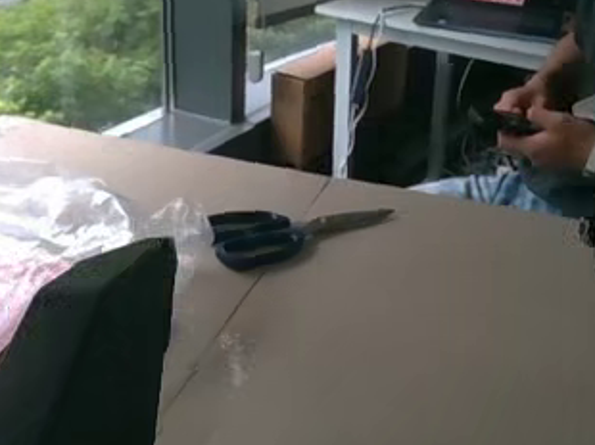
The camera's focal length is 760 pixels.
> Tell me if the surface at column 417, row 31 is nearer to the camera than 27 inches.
No
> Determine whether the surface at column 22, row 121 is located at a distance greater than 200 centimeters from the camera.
No
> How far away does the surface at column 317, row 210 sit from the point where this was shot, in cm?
63.9 centimeters
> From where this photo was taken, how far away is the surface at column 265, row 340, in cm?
47.9 centimeters
